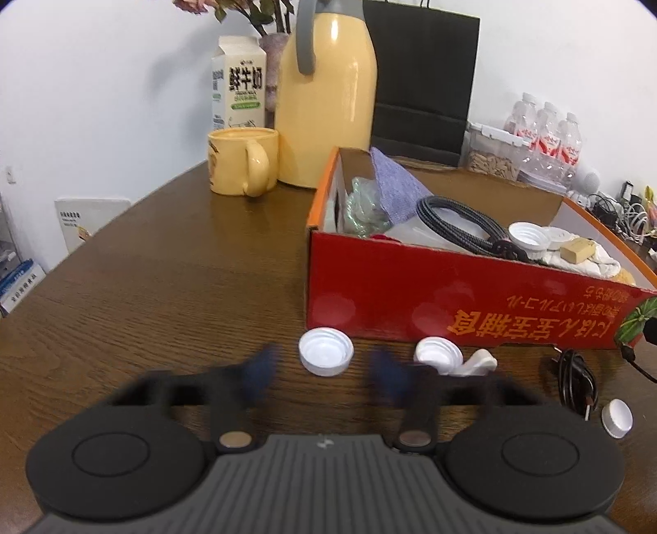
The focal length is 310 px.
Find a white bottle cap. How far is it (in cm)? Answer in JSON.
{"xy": [327, 356], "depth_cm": 16.6}
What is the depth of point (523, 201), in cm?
34.1
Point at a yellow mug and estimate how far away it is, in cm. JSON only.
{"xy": [240, 164], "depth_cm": 34.7}
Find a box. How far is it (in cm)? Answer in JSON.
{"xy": [452, 304], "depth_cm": 16.4}
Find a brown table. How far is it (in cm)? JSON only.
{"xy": [164, 288], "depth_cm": 21.5}
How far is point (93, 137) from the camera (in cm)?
63.9
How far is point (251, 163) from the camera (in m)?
0.321
